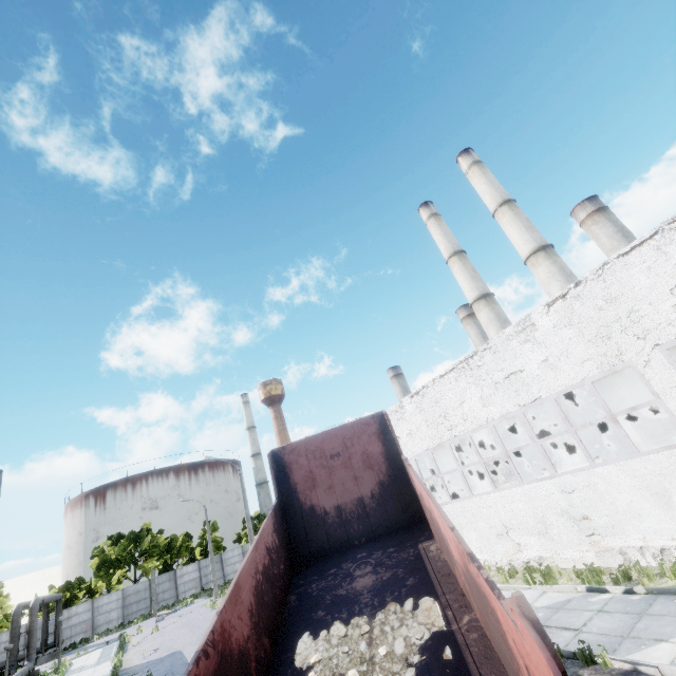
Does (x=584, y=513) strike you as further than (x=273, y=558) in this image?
Yes

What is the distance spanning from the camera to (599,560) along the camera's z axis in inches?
419

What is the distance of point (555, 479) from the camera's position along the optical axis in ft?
38.3

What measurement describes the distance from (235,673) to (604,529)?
460 inches

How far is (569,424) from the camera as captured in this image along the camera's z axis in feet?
36.9

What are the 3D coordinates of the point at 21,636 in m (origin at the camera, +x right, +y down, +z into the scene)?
(-33.52, 31.62, 35.81)

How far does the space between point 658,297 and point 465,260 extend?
29.7 m

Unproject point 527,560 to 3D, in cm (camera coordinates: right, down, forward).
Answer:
(706, 828, 1259)

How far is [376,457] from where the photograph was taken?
8.08 meters

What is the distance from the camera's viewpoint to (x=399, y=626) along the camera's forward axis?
4672 mm

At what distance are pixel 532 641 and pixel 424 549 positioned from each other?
4713mm

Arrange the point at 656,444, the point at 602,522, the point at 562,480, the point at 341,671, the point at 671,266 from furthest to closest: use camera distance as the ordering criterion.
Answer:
the point at 656,444
the point at 562,480
the point at 602,522
the point at 671,266
the point at 341,671

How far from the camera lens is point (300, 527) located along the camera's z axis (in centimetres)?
762

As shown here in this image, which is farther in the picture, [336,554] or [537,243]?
[537,243]

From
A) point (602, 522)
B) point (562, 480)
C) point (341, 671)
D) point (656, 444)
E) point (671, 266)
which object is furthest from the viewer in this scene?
point (656, 444)

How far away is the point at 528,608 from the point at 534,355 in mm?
11496

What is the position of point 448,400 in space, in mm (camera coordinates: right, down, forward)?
(5044, 2872, 15445)

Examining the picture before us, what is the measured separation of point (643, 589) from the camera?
8297mm

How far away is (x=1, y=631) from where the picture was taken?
37125 millimetres

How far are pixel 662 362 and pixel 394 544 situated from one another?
881 centimetres

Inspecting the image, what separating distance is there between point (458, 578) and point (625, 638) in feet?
17.5

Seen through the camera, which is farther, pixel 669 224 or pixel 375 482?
pixel 669 224

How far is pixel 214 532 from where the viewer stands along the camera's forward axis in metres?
50.8
